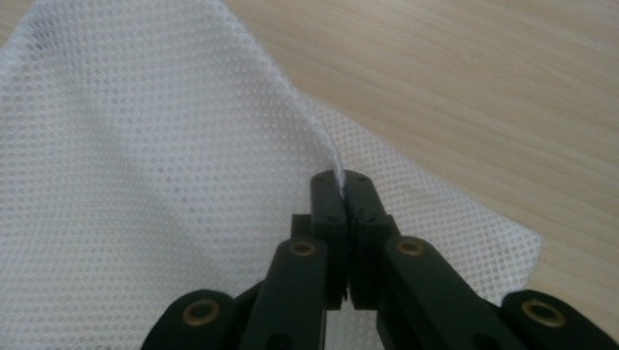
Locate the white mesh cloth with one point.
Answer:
(161, 166)

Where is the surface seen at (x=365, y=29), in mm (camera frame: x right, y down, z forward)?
(38, -98, 213)

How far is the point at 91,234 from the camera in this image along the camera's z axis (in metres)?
0.17

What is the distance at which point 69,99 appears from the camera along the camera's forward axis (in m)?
0.17

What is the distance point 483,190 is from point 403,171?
0.05 metres

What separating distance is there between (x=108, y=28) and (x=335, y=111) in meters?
0.13

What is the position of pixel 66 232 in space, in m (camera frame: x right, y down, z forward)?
(-0.131, 0.031, 0.170)

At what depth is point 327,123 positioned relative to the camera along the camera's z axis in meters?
0.19

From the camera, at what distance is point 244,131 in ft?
0.53

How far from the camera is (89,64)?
0.550ft

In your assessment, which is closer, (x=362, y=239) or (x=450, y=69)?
(x=362, y=239)

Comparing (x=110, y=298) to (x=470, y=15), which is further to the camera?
(x=470, y=15)

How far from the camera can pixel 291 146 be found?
154mm

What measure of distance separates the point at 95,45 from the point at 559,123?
0.28 metres

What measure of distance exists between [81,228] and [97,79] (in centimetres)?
8.1

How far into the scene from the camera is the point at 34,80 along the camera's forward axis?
171 millimetres

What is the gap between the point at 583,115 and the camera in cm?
20.0
